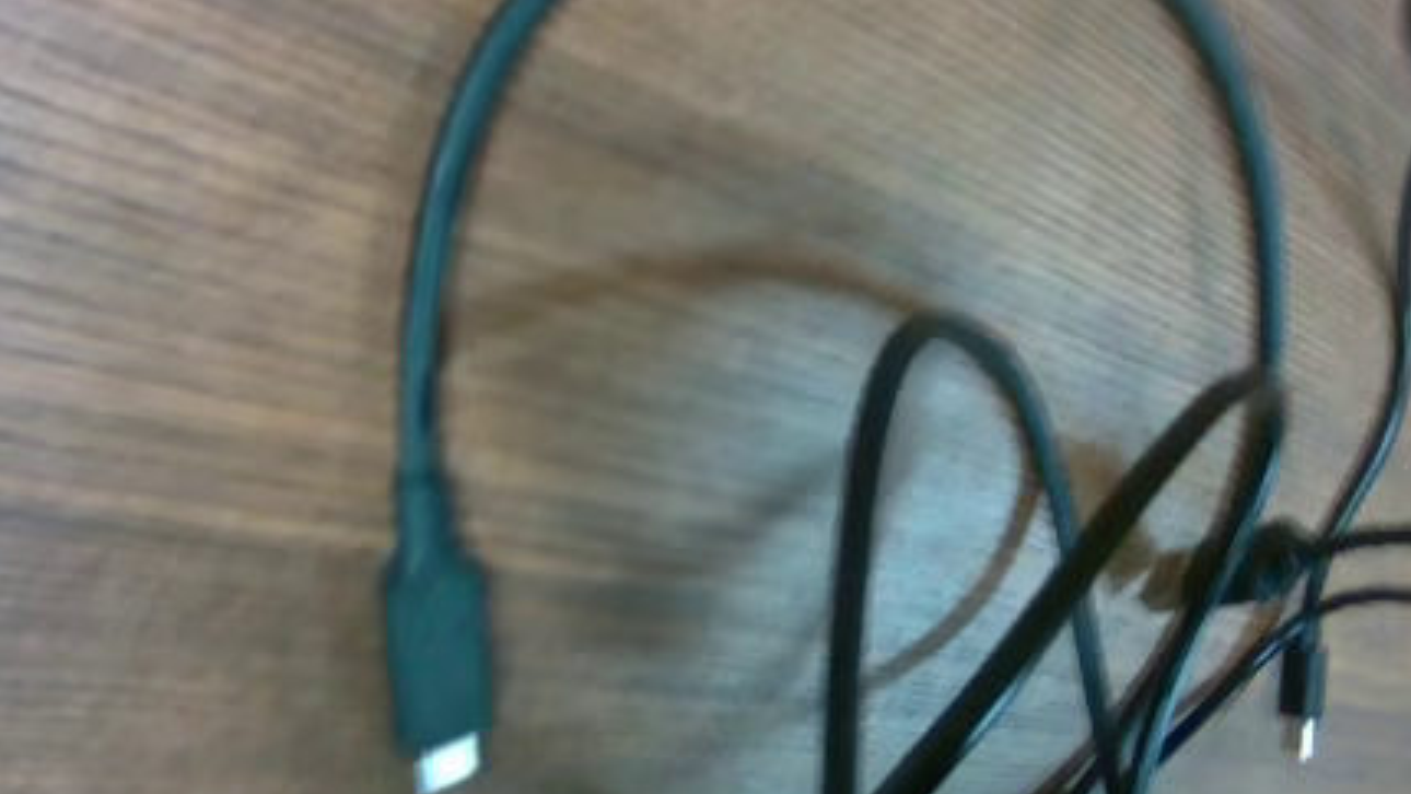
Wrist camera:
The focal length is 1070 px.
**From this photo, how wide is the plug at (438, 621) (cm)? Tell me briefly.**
The span of the plug at (438, 621) from edge to edge is 1.2 centimetres.

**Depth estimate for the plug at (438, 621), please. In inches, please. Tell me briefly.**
In camera coordinates, the plug at (438, 621) has a depth of 5.1 inches.

